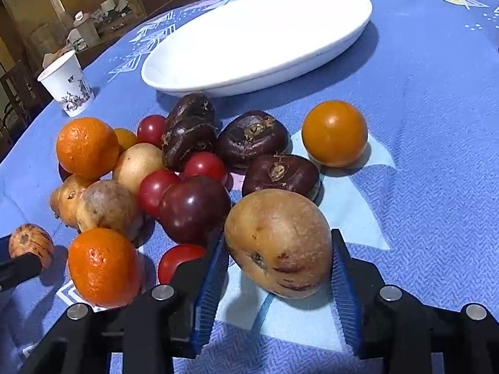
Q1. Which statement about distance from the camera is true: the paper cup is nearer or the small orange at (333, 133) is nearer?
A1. The small orange is nearer.

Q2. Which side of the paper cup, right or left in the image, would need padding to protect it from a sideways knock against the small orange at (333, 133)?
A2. Right.

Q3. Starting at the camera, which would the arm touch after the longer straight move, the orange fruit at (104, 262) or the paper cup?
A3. The paper cup.

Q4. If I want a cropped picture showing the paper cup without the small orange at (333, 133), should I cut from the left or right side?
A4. Right.

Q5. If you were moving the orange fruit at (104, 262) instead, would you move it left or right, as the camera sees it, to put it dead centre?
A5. Right.

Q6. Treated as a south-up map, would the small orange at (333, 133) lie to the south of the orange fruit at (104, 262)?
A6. Yes.

